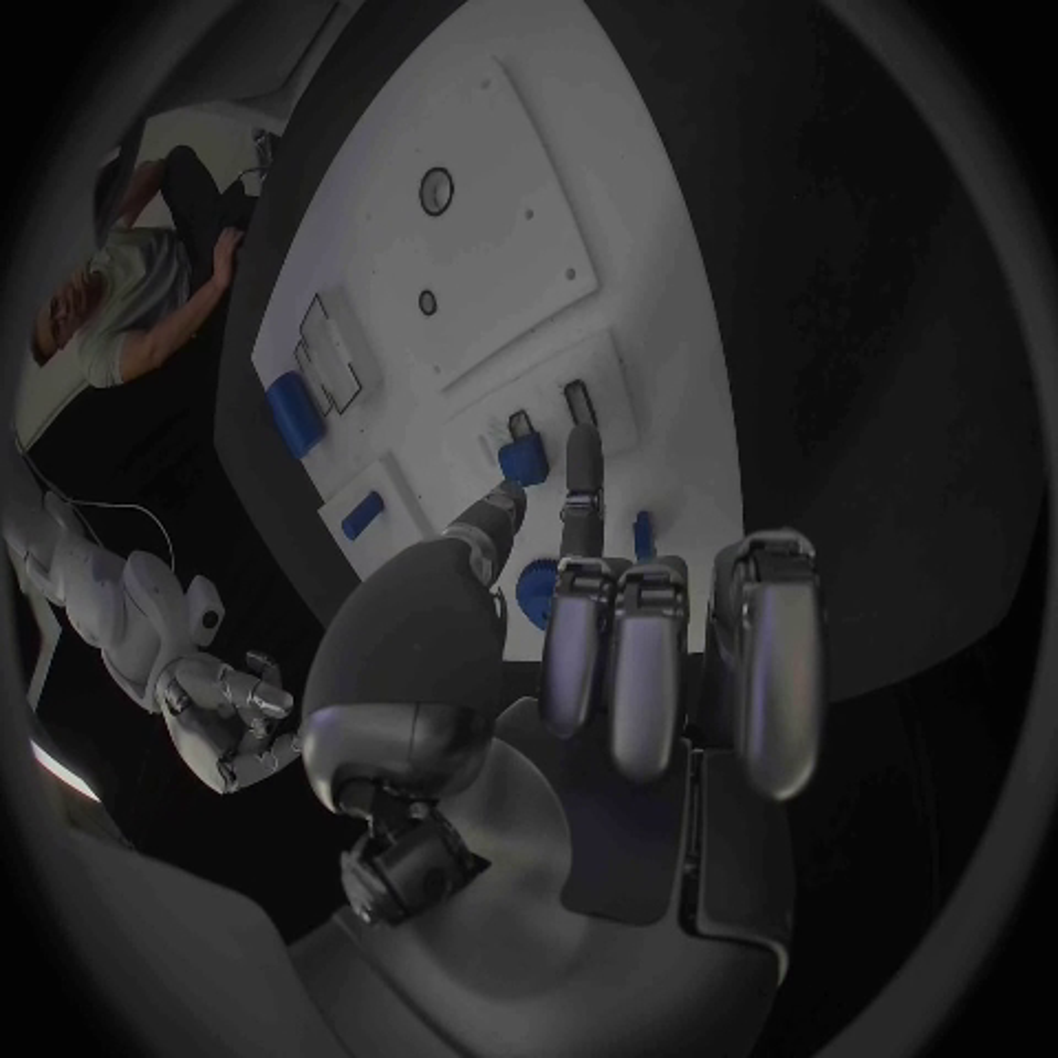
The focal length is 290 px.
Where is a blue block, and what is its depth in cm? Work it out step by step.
Location: (523, 461)
Edge pixels: (500, 467), (545, 455)
Span in pixels = sqrt((545 - 500)^2 + (467 - 455)^2) = 47 px
Actual span ≈ 2.6 cm
Depth = focal length * actual span / span in pixels = 290 * 2.6 / 47 = 16.0 cm
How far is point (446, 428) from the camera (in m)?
0.185
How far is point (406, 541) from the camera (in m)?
0.248
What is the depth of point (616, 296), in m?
0.122
